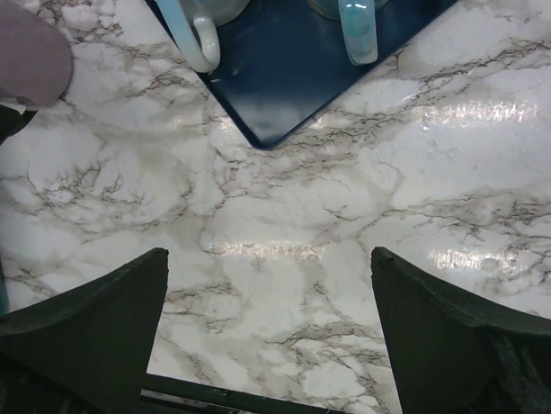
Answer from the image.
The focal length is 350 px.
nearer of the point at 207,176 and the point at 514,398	the point at 514,398
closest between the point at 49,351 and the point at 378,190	the point at 49,351
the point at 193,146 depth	329 mm
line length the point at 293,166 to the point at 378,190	75 mm
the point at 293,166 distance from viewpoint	308 mm
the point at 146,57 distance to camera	327 mm
